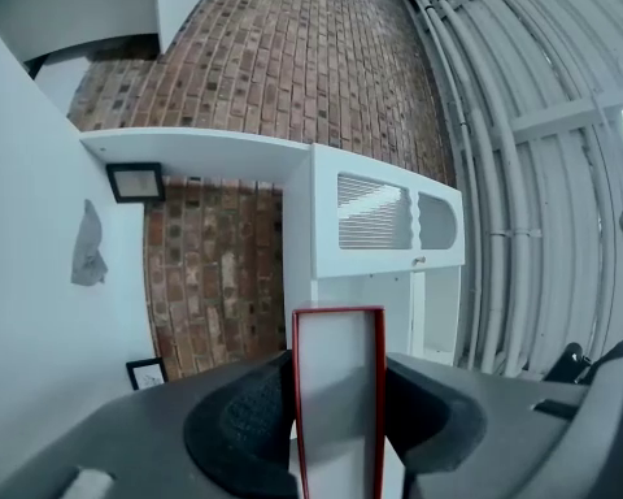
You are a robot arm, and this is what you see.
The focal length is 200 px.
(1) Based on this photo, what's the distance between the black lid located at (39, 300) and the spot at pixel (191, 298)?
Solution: The camera can't see the black lid from here.
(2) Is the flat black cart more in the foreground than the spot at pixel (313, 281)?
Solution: This image doesn't seem to have a flat black cart in it.
(3) Determine whether the book is located at a distance greater than 10 centimeters from the camera.
Solution: Nope
(4) Guess how far the spot at pixel (329, 257) is from the lens.
Solution: It's roughly 39.1 centimeters from the lens.
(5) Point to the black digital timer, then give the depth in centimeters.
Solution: I can't answer that: there isn't a black digital timer in the photo.
